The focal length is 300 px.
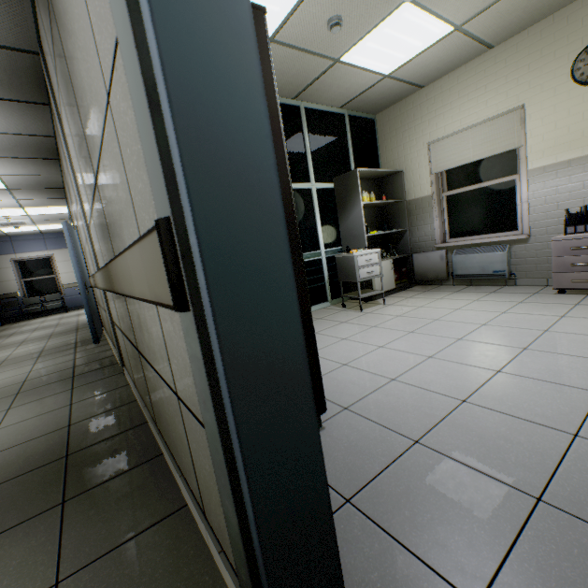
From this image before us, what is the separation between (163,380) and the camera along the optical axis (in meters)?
1.29

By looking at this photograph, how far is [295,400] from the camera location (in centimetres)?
68

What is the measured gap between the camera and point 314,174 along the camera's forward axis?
494 cm

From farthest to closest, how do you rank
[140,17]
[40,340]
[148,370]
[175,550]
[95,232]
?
1. [40,340]
2. [95,232]
3. [148,370]
4. [175,550]
5. [140,17]

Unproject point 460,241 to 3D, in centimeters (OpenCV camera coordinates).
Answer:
(278, -87, 502)

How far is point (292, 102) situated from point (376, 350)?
13.1 feet

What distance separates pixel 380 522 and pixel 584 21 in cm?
544

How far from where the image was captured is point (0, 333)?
29.2ft

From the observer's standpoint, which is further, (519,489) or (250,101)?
(519,489)

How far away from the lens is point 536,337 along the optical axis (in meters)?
2.55

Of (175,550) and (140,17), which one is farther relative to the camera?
(175,550)

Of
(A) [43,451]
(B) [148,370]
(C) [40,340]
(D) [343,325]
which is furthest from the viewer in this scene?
(C) [40,340]

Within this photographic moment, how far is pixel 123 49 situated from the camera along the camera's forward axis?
57cm

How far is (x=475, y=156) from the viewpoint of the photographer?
4.50m

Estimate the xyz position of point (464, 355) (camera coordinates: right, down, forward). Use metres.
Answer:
(1.37, 0.50, 2.41)

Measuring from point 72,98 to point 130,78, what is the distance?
5.54 feet

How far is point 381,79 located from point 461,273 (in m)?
3.23

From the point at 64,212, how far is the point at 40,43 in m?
8.04

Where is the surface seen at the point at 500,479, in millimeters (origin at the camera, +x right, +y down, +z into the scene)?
(849, 761, 1227)

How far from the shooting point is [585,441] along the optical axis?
135 centimetres

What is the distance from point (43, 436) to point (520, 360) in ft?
11.7

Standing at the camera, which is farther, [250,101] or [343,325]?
[343,325]

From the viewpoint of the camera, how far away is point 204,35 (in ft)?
1.76
